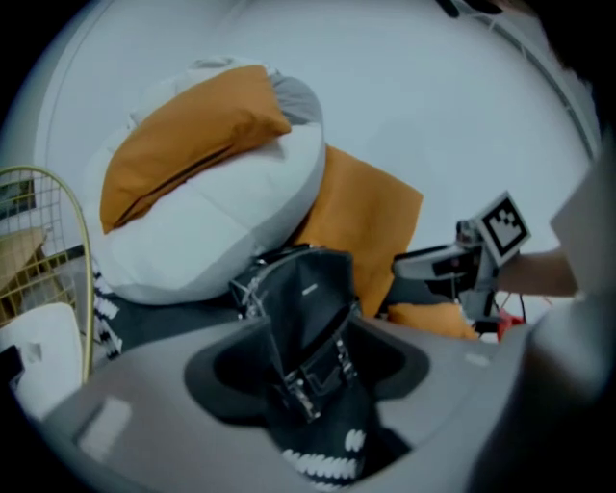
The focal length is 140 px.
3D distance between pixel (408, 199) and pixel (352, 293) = 34.0 cm.
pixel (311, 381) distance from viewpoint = 17.2 cm.
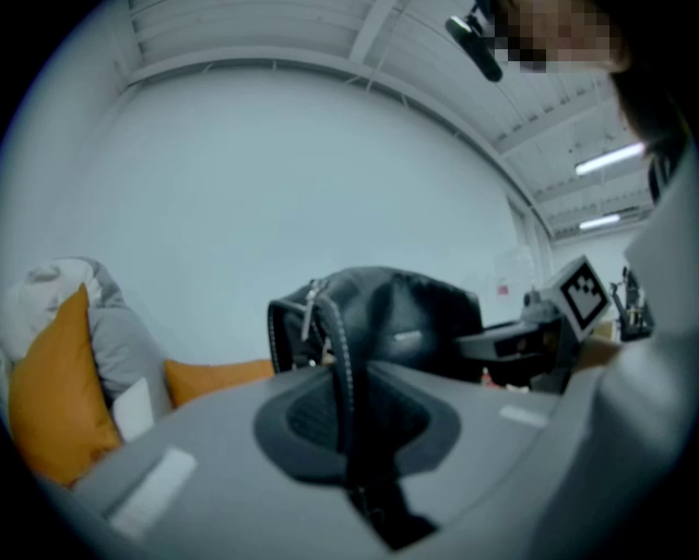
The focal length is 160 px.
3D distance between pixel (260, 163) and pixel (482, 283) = 136.8 cm.
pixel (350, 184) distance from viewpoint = 65.8 cm.
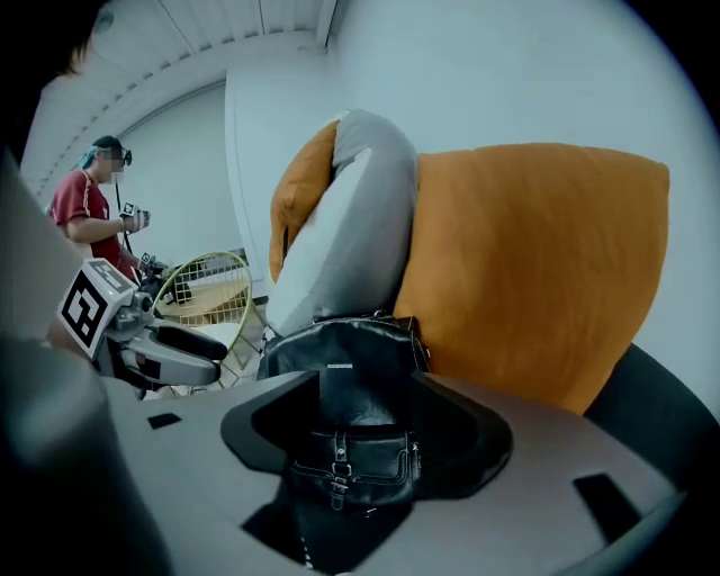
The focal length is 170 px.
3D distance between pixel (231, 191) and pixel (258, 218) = 35.8 cm.
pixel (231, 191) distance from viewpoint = 114.7 cm.
